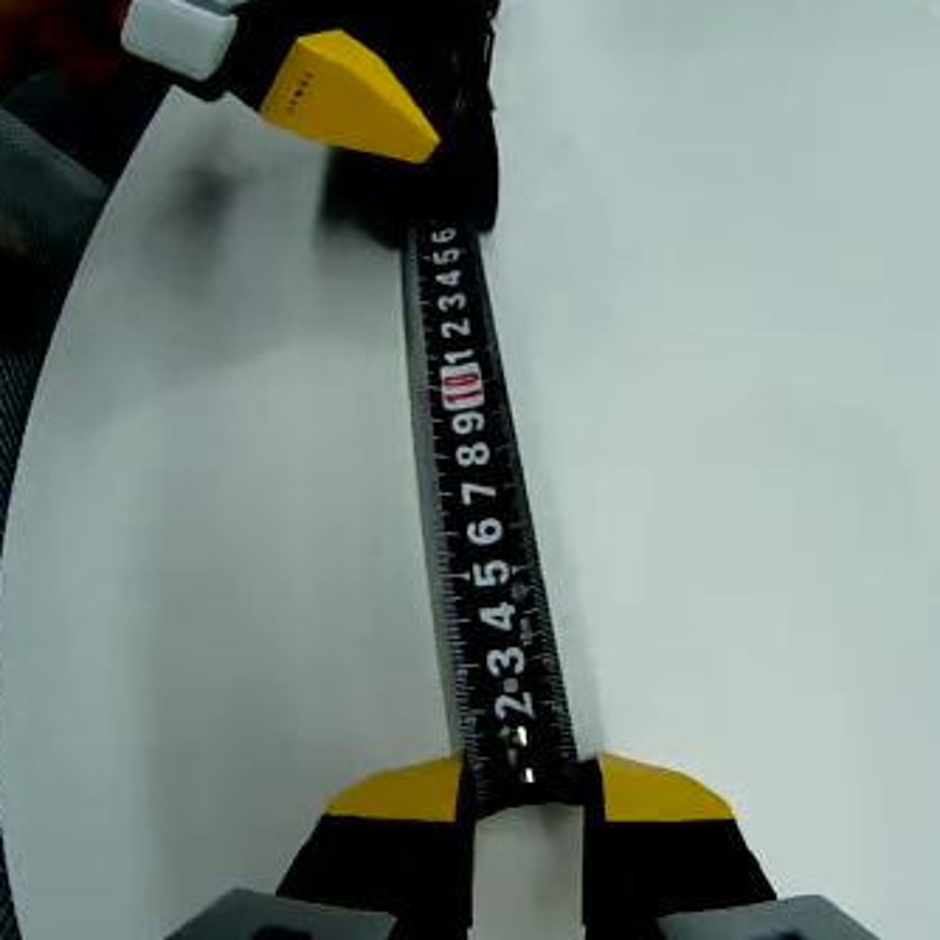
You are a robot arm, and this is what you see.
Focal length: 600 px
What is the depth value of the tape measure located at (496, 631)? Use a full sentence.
The depth of the tape measure located at (496, 631) is 116 millimeters.
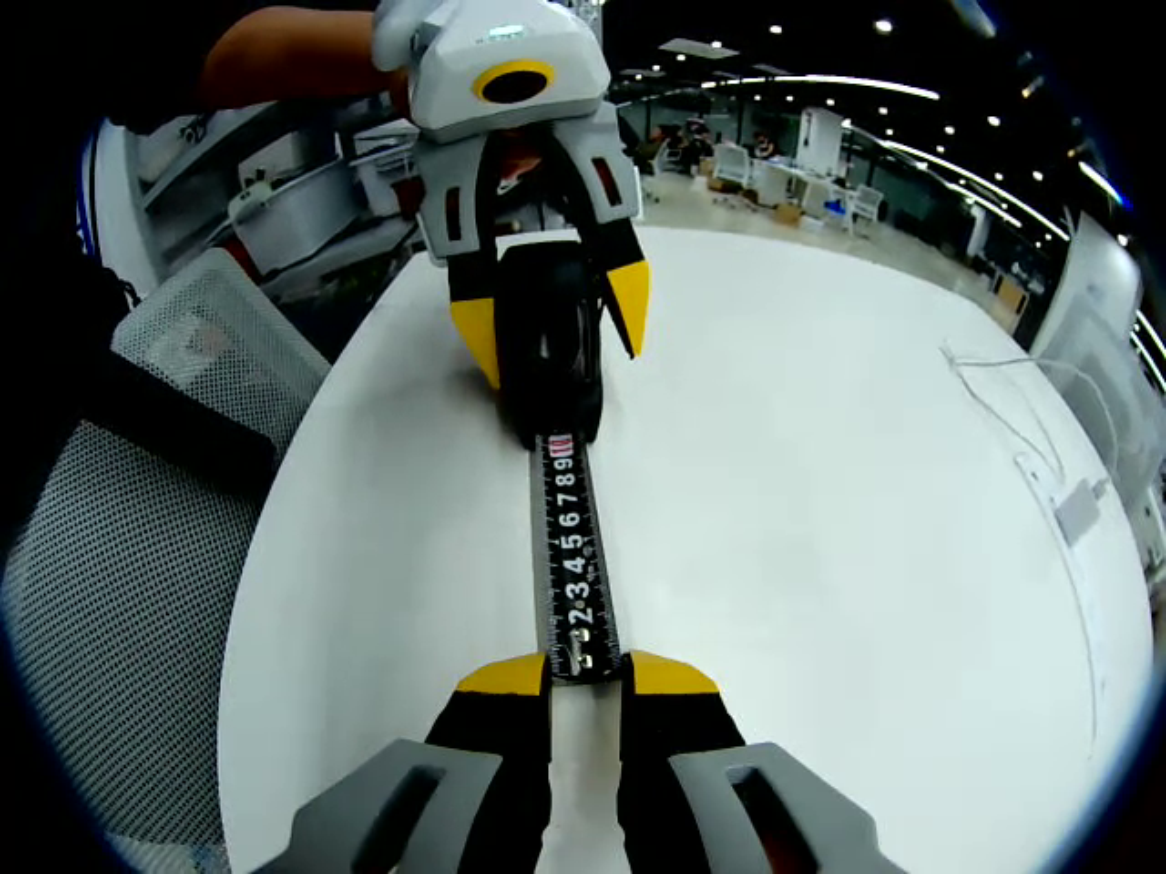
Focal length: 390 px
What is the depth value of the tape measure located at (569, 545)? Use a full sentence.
The depth of the tape measure located at (569, 545) is 143 millimeters.
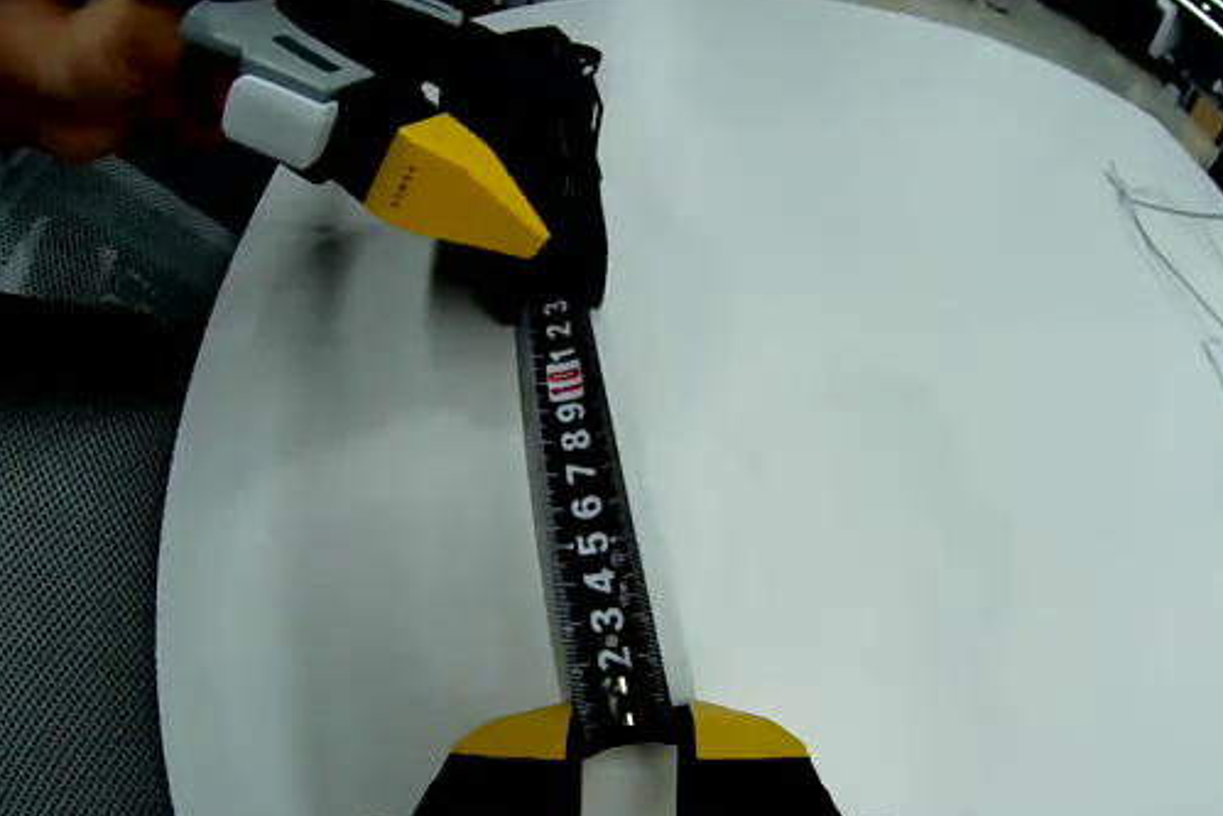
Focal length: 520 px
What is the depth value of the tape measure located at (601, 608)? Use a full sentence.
The depth of the tape measure located at (601, 608) is 117 millimeters.
